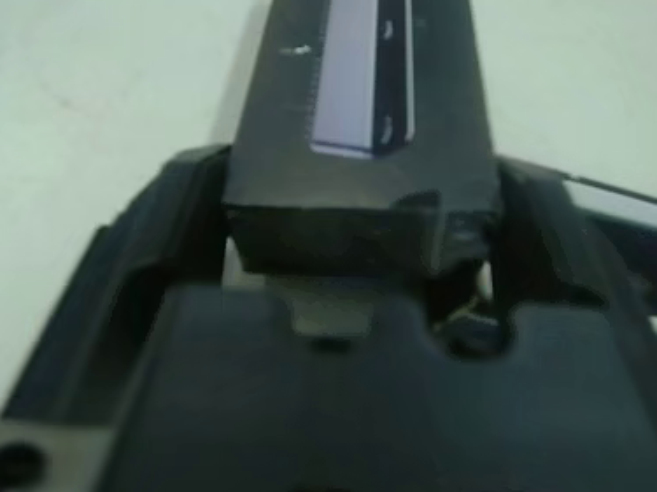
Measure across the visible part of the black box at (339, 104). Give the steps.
True size ≈ 4.9 cm
Edges: (246, 104), (484, 104)
Apparent size = 484 − 246 = 238 px
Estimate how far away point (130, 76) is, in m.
0.14
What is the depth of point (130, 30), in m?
0.15
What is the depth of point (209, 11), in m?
0.16
